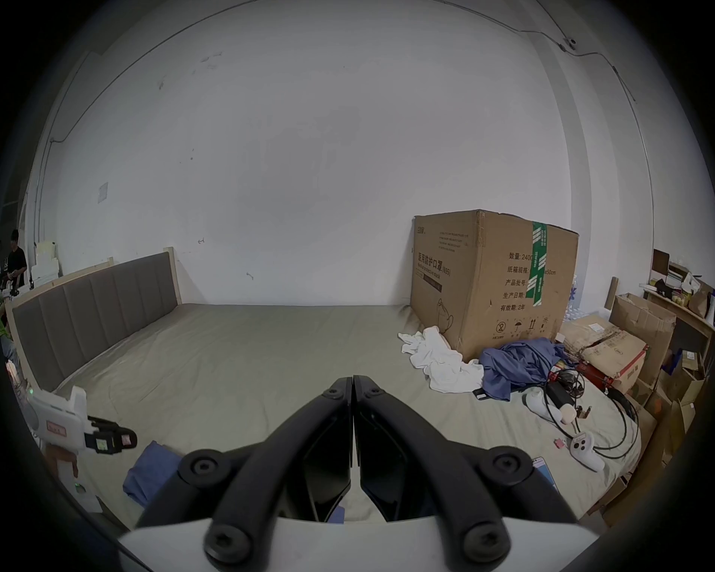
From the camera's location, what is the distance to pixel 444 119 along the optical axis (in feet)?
3.028

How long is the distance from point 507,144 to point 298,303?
166.8cm

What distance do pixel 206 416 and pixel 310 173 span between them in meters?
1.112

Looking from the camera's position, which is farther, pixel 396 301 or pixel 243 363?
pixel 396 301

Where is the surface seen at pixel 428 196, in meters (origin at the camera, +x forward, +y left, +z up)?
(1.057, -0.384, 0.489)

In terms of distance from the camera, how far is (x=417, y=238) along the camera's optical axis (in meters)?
1.052

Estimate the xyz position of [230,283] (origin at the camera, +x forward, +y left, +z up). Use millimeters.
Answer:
(1137, 763, 17)

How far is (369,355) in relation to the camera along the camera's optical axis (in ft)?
2.310

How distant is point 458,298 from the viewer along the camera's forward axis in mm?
641

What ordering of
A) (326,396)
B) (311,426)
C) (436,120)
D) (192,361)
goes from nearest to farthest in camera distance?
(311,426), (326,396), (192,361), (436,120)

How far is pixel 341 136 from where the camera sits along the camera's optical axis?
952 millimetres

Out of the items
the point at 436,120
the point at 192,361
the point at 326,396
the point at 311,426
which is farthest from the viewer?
the point at 436,120

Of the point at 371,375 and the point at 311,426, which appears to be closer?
the point at 311,426

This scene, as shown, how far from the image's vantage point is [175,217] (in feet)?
3.291

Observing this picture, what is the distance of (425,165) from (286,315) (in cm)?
108.4

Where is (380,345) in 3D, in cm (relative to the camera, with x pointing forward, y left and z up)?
(76.9, -8.3, -22.0)

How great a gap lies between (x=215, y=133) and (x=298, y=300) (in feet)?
3.864

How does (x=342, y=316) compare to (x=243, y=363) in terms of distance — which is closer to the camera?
(x=243, y=363)

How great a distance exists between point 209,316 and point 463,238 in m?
1.212

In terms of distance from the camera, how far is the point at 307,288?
3.831 ft

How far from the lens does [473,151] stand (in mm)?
977

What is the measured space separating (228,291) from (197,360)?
646 millimetres

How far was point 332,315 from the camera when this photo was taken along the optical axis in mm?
1038
